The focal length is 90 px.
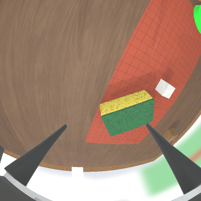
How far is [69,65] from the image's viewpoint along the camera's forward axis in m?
0.139

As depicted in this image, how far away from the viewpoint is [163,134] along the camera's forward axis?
0.312 m

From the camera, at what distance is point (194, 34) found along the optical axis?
0.325 ft

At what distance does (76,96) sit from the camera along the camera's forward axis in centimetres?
17.1

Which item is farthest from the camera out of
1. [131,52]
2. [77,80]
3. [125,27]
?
[77,80]

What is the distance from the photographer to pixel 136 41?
12.3 cm

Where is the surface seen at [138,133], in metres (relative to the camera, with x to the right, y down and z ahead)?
(0.119, 0.107, 0.270)

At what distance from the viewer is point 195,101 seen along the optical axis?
231 mm

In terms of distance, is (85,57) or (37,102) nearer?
(85,57)

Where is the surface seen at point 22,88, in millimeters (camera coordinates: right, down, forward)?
(-161, -23, 146)

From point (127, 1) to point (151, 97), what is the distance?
172 millimetres

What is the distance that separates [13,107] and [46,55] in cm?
16.3

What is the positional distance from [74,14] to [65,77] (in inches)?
4.04

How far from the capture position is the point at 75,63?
13.8 centimetres

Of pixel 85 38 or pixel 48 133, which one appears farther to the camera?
pixel 48 133

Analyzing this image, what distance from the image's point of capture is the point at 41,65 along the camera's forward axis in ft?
0.426

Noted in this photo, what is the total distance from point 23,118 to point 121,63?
26.5 cm

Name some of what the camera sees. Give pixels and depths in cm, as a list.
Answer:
- sponge (128,112): 15.4 cm
- cube (165,88): 15.2 cm
